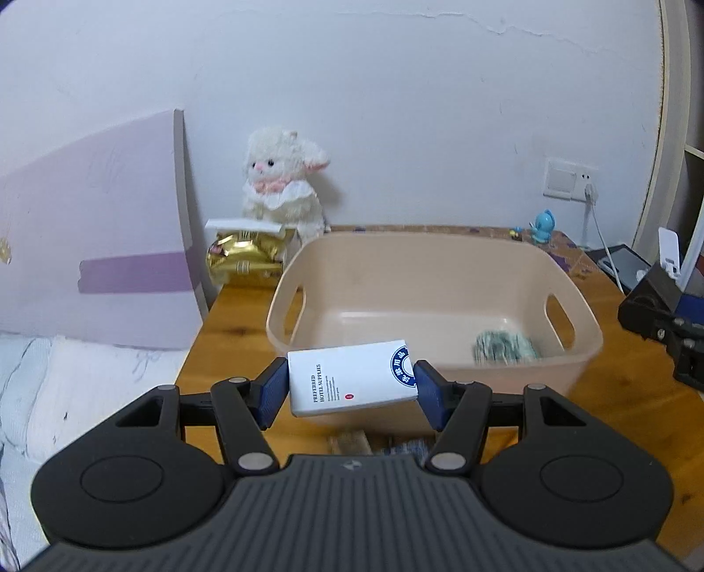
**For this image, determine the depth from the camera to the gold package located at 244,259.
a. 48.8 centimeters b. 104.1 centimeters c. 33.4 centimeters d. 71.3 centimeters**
a. 48.8 centimeters

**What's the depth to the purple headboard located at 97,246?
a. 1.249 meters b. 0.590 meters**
b. 0.590 meters

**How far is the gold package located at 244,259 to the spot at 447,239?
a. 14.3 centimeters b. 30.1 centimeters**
b. 30.1 centimeters

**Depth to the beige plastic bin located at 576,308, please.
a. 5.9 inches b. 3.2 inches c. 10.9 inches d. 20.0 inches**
c. 10.9 inches

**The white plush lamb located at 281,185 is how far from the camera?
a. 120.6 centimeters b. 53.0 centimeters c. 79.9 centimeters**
b. 53.0 centimeters

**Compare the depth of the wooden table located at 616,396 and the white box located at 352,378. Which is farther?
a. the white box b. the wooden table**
b. the wooden table

